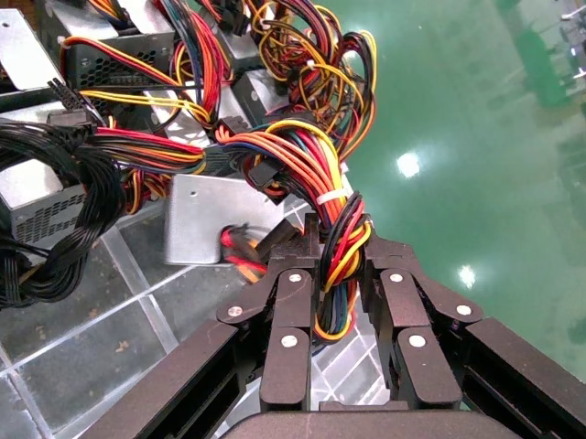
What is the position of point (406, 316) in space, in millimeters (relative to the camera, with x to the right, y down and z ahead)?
(28, 24, 95)

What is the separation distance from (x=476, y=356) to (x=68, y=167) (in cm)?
21.4

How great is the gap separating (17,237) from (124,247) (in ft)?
0.46

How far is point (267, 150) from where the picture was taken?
0.14 meters

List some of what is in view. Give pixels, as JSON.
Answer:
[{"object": "silver-grey metal power supply box", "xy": [213, 219]}]

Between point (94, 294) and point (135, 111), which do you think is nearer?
point (135, 111)

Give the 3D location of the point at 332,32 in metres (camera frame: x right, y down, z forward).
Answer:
(0.036, -0.168, 0.358)

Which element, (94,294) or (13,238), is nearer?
(13,238)

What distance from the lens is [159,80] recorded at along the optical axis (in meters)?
0.31

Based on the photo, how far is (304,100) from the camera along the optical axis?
0.41 metres

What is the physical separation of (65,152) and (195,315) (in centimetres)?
28.0

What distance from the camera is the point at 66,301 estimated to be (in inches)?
15.11

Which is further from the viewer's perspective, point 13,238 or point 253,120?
point 253,120

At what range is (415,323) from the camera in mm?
93

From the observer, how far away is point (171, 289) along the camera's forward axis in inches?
17.44

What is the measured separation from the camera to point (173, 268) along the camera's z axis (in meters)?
0.45

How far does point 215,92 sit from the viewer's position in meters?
0.33

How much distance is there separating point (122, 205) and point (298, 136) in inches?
7.27
